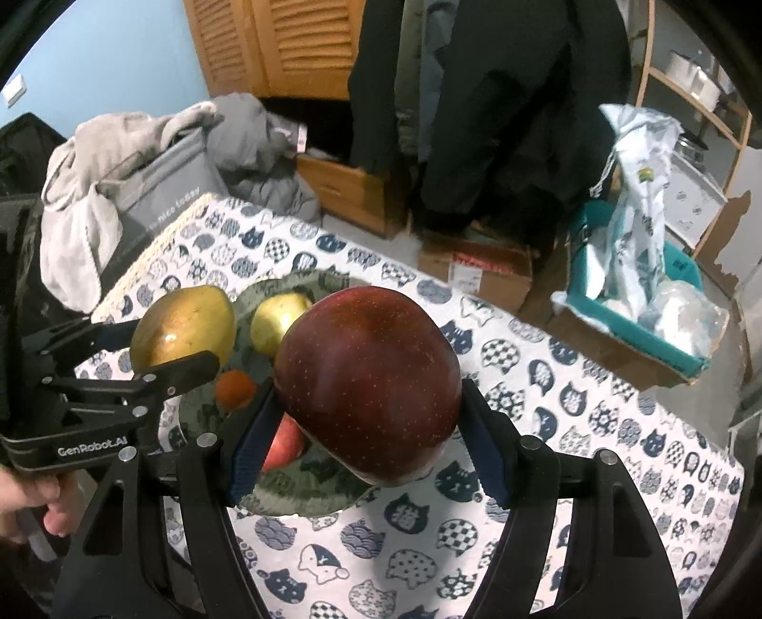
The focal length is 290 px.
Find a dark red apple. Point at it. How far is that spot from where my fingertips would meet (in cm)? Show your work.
Where the fingertips would meet: at (370, 389), depth ≈ 12.9 cm
Dark red apple: at (367, 381), depth ≈ 8.6 cm
Forward = object depth - fingertip depth = 8.6 - 12.9 = -4.3 cm
Right of the fingertips ≈ -0.1 cm
Down from the fingertips ≈ -1.5 cm
Straight-line distance = √(forward² + right² + down²) = √((-4.3)² + (-0.1)² + (-1.5)²) = 4.6 cm
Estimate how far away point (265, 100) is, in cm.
70.1
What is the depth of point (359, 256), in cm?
35.8
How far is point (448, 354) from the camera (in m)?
0.102
